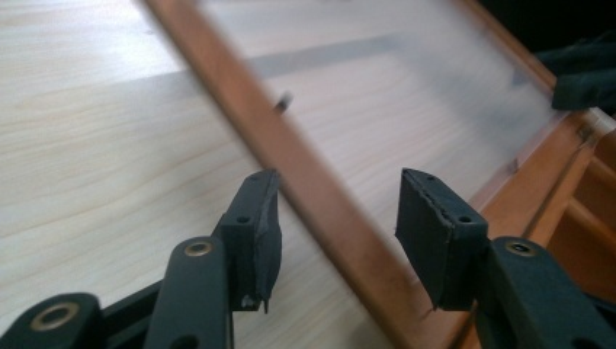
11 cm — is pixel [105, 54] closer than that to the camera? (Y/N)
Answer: N
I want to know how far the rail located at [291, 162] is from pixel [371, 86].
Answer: 17.7 cm
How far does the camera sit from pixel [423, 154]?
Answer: 23.2 cm
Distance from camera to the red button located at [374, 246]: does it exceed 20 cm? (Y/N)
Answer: no red button in view
